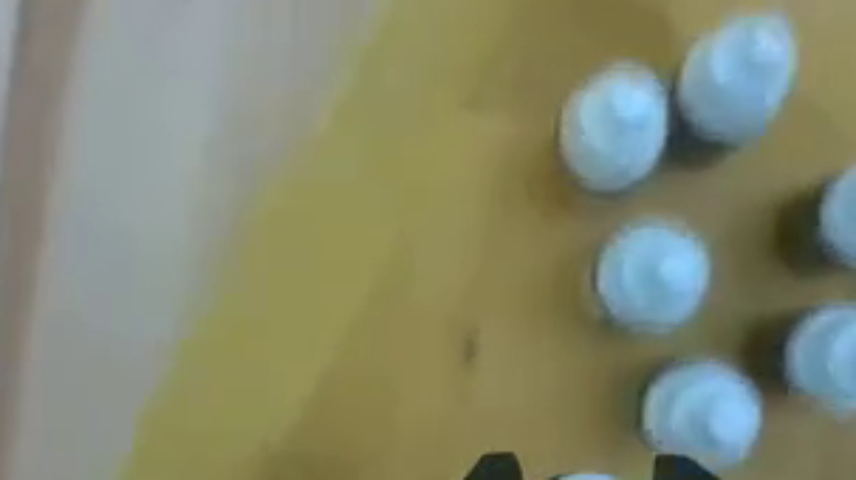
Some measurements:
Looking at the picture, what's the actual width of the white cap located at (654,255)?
My estimate is 19 mm.
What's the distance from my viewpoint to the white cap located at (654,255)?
150 mm.
